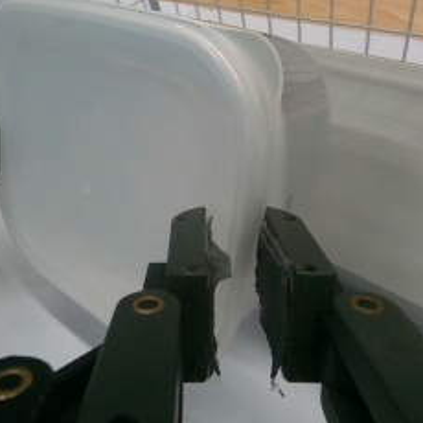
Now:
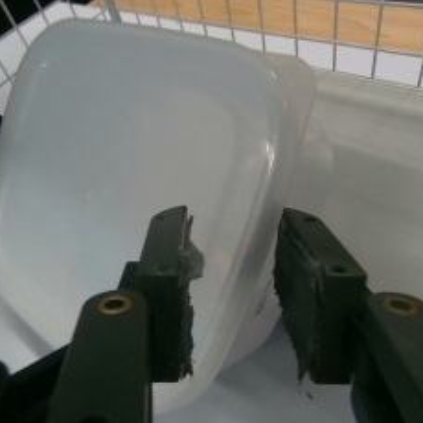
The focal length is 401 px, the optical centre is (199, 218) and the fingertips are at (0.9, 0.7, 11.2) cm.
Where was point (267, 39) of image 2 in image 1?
[303, 26]
